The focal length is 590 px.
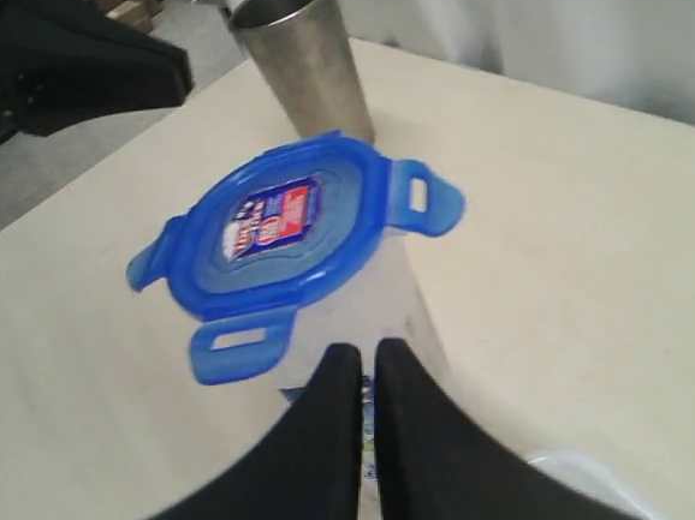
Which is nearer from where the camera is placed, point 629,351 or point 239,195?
point 239,195

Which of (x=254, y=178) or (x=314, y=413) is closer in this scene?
(x=314, y=413)

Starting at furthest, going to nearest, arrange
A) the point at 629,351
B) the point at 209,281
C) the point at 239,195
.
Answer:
the point at 629,351
the point at 239,195
the point at 209,281

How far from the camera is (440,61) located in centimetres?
63.5

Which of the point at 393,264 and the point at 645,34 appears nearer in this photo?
the point at 393,264

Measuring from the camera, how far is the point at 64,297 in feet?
1.874

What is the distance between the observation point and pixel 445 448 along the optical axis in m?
0.076

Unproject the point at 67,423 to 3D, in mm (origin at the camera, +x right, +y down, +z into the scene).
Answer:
(-209, 122, 448)

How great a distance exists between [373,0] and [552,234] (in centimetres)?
39.2

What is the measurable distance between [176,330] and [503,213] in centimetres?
27.2

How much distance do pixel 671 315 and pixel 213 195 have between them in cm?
26.2

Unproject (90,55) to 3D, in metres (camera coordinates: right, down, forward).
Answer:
(-0.093, -0.074, 0.214)

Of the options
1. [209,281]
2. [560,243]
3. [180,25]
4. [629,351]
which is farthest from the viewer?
[180,25]

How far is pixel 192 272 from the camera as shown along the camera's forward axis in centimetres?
20.7

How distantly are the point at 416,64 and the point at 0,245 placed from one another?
1.721 feet

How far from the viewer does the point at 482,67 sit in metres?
0.598

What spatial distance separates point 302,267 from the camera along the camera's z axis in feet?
0.611

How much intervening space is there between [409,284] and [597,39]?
0.337 meters

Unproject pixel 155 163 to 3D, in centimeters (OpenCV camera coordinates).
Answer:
(-22.9, -11.5, 70.4)

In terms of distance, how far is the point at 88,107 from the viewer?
237 millimetres

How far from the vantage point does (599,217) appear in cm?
40.6

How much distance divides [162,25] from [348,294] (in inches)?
154.62

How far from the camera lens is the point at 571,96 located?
20.12 inches
